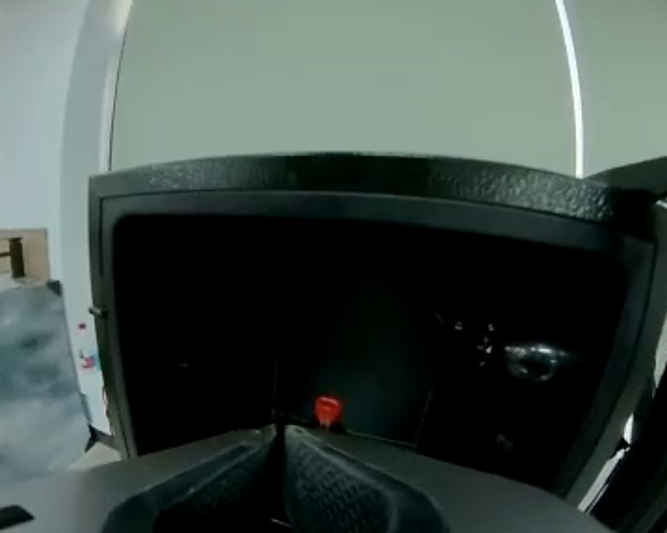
How far does the soda bottle near (331, 413) lie from the point of view of this shot? A rough figure will do.
Answer:
30 centimetres.
Estimate the distance from the camera to the spot at (443, 88). A rough figure will do.
Answer:
81 centimetres.
How do the spot at (240, 110) and the spot at (145, 182) compare, which is closer to the camera?
Answer:
The spot at (145, 182).
The spot at (339, 123) and the spot at (346, 188): which one is nearer to the camera?
Answer:
The spot at (346, 188).
If you measured from the camera, would the spot at (99, 142) or the spot at (324, 162) be closer?
Answer:
The spot at (324, 162).
Compute the norm of the vector from the soda bottle near (331, 413) to the spot at (240, 110). A rough figure will do.
Answer:
98 centimetres.
